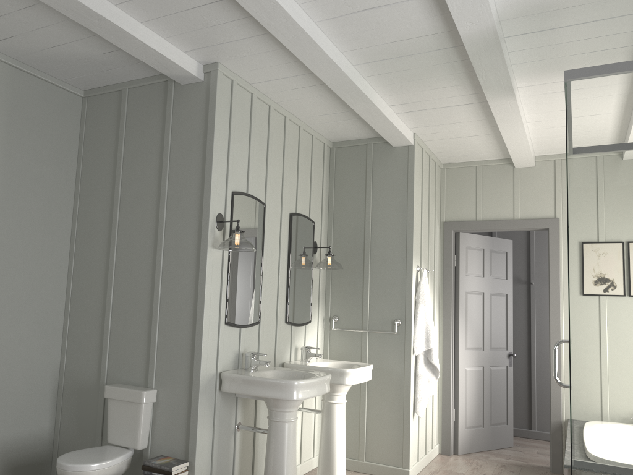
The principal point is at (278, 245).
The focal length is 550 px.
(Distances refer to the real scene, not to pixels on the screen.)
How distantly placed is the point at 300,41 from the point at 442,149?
2.51 meters

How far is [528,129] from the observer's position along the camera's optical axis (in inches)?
170

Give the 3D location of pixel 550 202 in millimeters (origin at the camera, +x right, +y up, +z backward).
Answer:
(2454, 392, -4924)

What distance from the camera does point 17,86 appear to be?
3463 mm

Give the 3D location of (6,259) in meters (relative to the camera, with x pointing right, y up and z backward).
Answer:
(-1.68, -0.08, -3.38)

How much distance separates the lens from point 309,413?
4431 millimetres

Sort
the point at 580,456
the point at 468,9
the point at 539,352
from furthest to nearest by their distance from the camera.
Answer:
the point at 539,352 > the point at 468,9 > the point at 580,456

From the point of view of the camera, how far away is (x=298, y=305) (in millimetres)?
4245

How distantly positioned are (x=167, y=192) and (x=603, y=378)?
2514 mm

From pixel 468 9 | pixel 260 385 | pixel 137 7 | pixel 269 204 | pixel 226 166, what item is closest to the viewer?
pixel 468 9

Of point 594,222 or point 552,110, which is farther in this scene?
point 552,110

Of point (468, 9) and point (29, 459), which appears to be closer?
point (468, 9)

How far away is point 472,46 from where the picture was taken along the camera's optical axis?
281 centimetres

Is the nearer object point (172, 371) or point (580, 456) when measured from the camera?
point (580, 456)

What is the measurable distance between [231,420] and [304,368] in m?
0.70

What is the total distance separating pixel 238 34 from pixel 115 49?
785 millimetres

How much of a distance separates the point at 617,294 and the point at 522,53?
5.15 feet

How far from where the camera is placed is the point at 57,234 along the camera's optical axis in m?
3.72

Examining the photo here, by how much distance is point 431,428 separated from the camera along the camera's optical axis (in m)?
4.92

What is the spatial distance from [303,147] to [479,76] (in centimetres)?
158

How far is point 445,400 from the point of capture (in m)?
5.14

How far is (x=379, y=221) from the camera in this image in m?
4.60

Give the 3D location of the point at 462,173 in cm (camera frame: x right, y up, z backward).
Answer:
(180, 71, -532)
